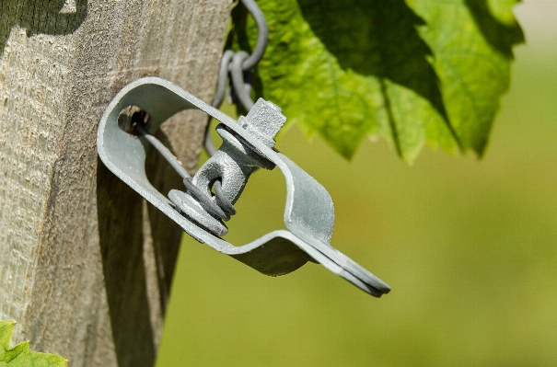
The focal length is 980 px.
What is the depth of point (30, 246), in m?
0.288
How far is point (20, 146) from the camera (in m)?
0.285
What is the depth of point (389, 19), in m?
0.352
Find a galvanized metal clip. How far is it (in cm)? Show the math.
Location: (232, 182)
Edge pixels: (110, 102), (389, 290)
Size in the image = √((389 − 110)² + (290 − 102)²) = 336 px
Real size ≈ 9.3 cm
Depth = focal length × real size ÷ size in the image = 980 × 9.3 ÷ 336 = 27.1 cm
